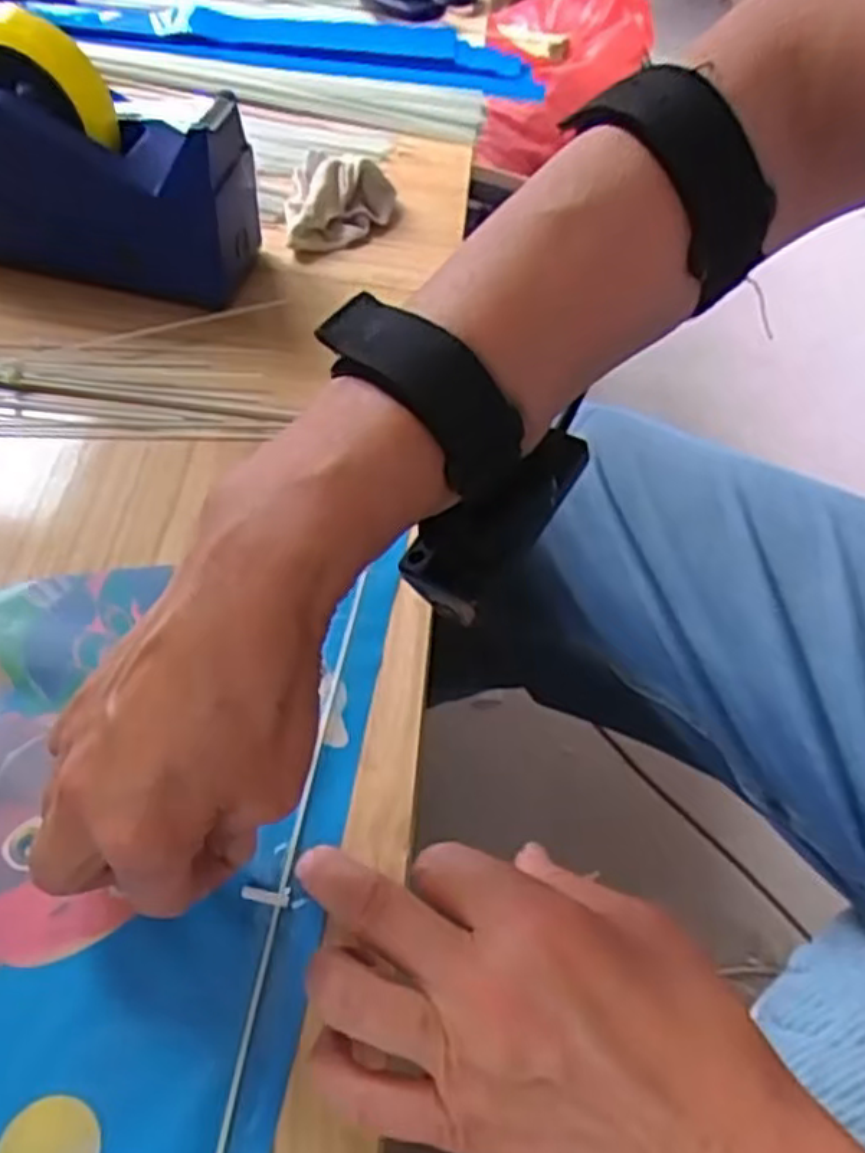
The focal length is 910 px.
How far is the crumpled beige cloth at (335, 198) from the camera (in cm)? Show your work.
Endpoints: (283, 206), (400, 206)
Physical size ≈ 7.3 cm
Apparent size = 400 - 283 = 117 px
Depth = focal length × physical size / apparent size = 910 × 7.3 / 117 = 56.8 cm
